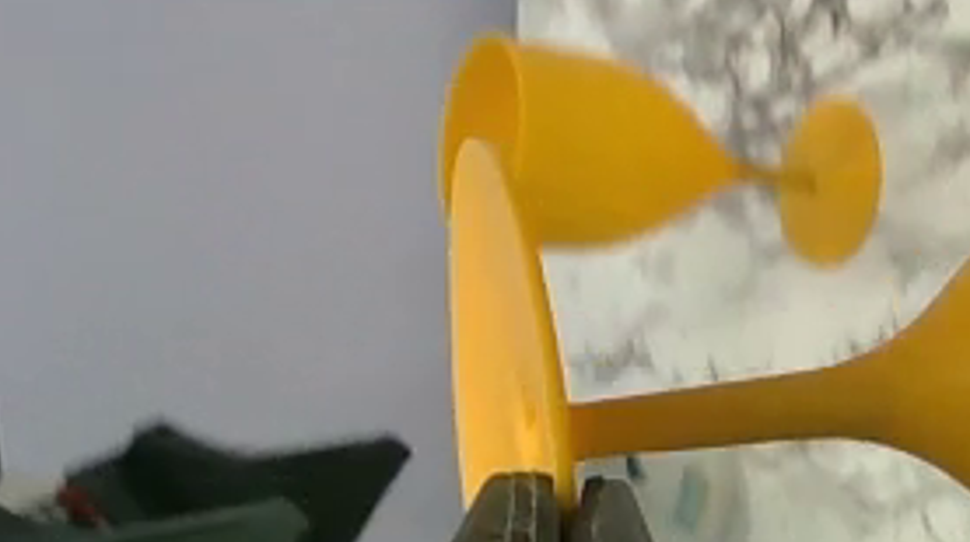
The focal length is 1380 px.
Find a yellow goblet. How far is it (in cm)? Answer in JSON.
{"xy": [607, 155], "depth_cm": 51.4}
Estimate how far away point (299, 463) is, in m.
0.533
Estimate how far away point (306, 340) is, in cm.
89.4
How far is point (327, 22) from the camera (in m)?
0.920
